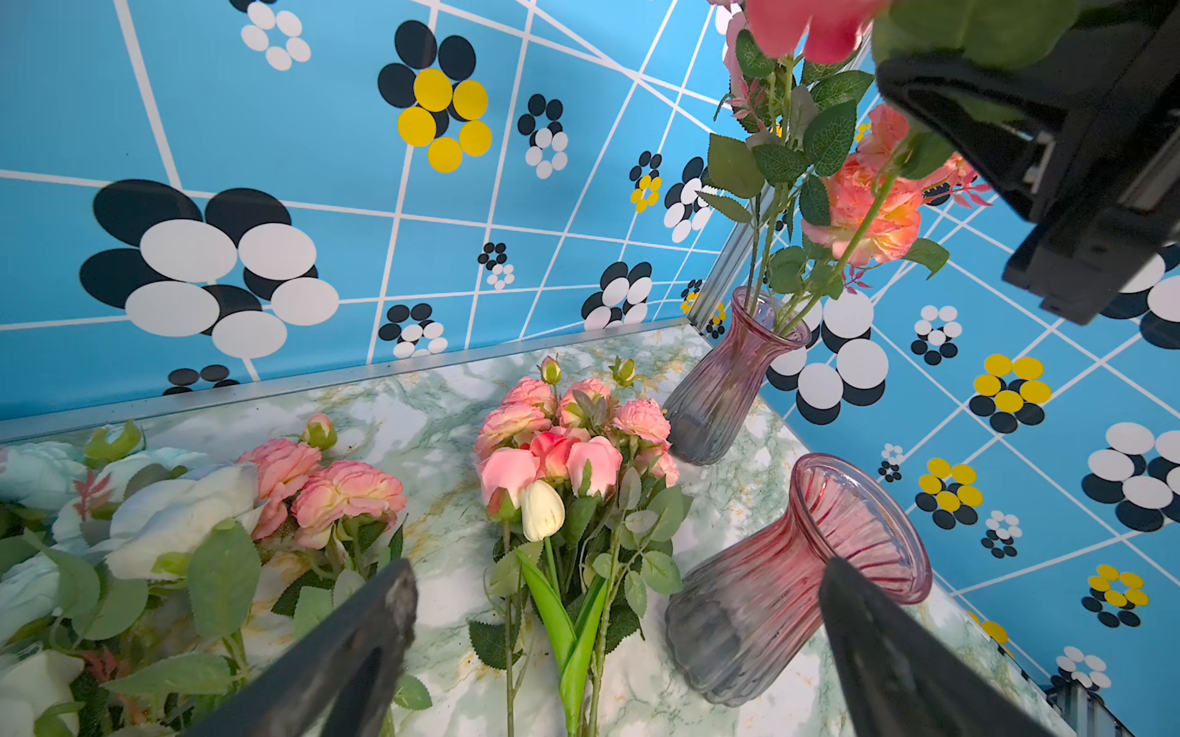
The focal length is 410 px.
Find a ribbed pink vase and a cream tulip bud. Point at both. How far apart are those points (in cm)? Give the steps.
Ribbed pink vase: pixel (743, 615), depth ≈ 32.6 cm
Cream tulip bud: pixel (542, 510), depth ≈ 35.3 cm
Offset across the image ≈ 17.7 cm
Depth offset = 35.3 - 32.6 = 2.7 cm
Total distance = √(offset across the image² + depth offset²) = √(17.7² + 2.7²) = 17.9 cm
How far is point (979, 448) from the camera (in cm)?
58.2
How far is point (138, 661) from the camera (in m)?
0.236
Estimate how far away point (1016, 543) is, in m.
0.564
